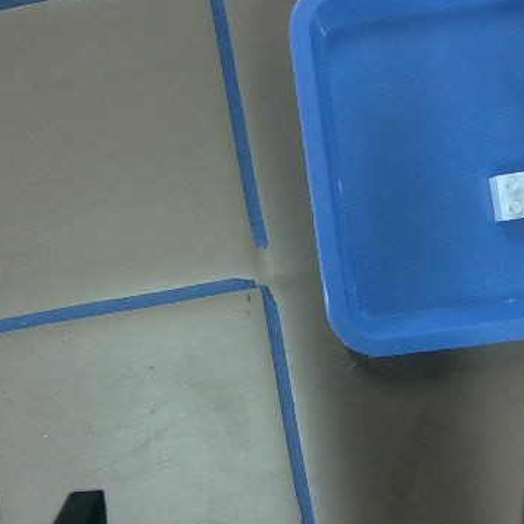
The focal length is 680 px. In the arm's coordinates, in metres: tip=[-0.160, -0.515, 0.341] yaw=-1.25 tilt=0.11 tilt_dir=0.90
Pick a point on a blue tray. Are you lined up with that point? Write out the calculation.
Blue tray: pixel (449, 72)
Where the gripper would land: (311, 320)
Offset right in the image ≈ 0.104 m
Offset up in the image ≈ 0.182 m
Image right, in the arm's axes = (cos(yaw), sin(yaw)) = (cos(-1.25), sin(-1.25)) = (0.315, -0.949)
Image up, in the arm's axes = (-sin(yaw), cos(yaw)) = (0.949, 0.315)
Move = offset right · image right + offset up · image up = 0.104 · (0.315, -0.949) + 0.182 · (0.949, 0.315) = (0.205, -0.041) m
Goal = tip + move = (-0.160, -0.515) + (0.205, -0.041) = (0.045, -0.556) m
Length of the move = √(0.205² + (-0.041)²) = 0.209 m
Lined up (within 0.02 m)? 0.209 ≥ 0.02, so no
